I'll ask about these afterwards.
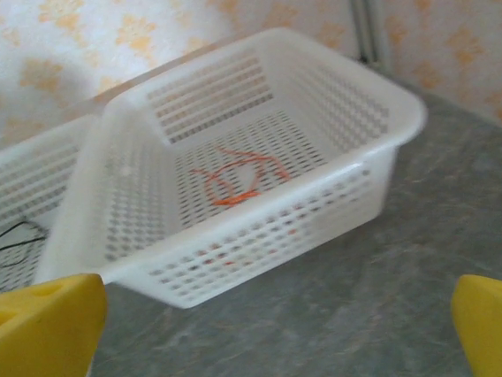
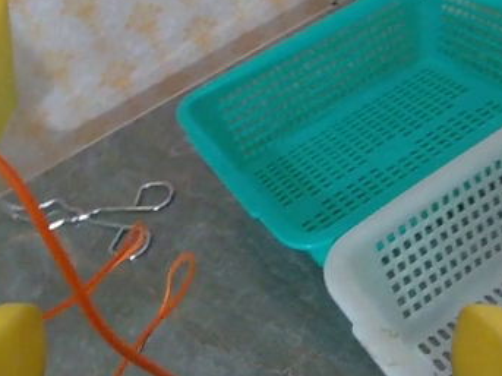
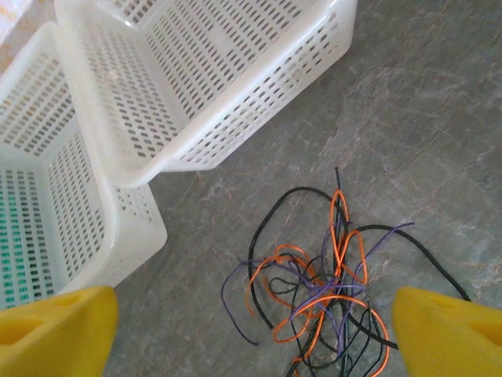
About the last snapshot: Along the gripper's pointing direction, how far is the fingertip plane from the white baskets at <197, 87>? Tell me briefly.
Roughly 12.3 inches ahead of the tips.

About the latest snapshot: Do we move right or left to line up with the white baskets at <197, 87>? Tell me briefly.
Confirmed: left.

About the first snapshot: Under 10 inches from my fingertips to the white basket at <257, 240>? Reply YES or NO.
YES

